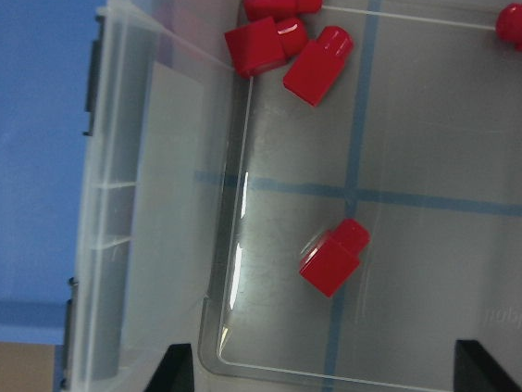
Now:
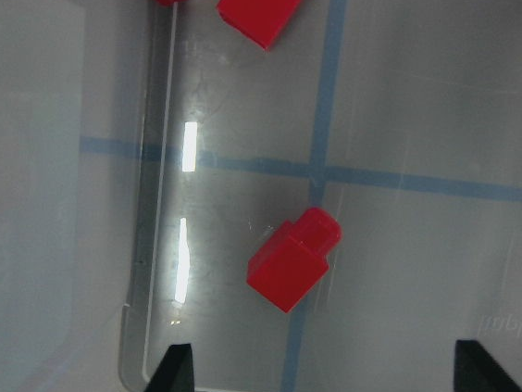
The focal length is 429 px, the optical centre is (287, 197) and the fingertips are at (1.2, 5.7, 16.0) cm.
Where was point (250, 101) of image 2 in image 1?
[301, 142]
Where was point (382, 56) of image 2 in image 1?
[398, 109]
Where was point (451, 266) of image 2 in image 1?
[458, 267]
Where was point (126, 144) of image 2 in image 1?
[214, 174]
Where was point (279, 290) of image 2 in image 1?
[324, 279]
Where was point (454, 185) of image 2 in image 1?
[458, 203]
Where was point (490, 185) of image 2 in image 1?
[487, 203]
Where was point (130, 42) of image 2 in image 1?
[222, 104]
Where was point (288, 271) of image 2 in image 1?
[330, 264]
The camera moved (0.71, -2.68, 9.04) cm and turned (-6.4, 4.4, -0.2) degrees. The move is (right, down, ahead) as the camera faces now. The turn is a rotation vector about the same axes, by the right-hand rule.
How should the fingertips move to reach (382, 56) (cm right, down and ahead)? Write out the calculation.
Same point in image 1: (398, 109)
Lens distortion: small, but the parallax is too slight for a reliable depth
Estimated depth ~ 25.0 cm
Right of the camera = (x - centre x) * depth / focal length = (382 - 287) * 25.0 / 429 = 5.5 cm
Down from the camera = (y - centre y) * depth / focal length = (56 - 197) * 25.0 / 429 = -8.2 cm
Offset = (right, down, depth) - fingertips = (5.5, -8.2, 25.0) - (1.2, 5.7, 16.0) = (4.3, -13.9, 9.0) cm
Would closing now pinch that exact spot? no
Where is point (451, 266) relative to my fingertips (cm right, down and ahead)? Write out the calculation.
Same point in image 1: (458, 267)
Lens distortion: small
With the camera's turn undone = (458, 267) rotated by (6.4, -4.4, 0.2) degrees = (419, 218)
Disparity in y = 218 - 266 = -48 px
Pixels from centre = 218 - 197 = 21 px
Depth = (focal length * move down - pixels from centre * move ahead) / disparity = (429 * (-2.68) - 21 * 9.04) / (-48) = (-1149.72 - 189.84) / (-48) = -1339.56 / (-48) = 27.9 cm
Right of the camera = (x - centre x) * depth / focal length = (451 - 287) * 27.9 / 429 = 10.7 cm
Down from the camera = (y - centre y) * depth / focal length = (266 - 197) * 27.9 / 429 = 4.5 cm
Offset = (right, down, depth) - fingertips = (10.7, 4.5, 27.9) - (1.2, 5.7, 16.0) = (9.5, -1.2, 11.9) cm
Would closing now pinch that exact spot? no
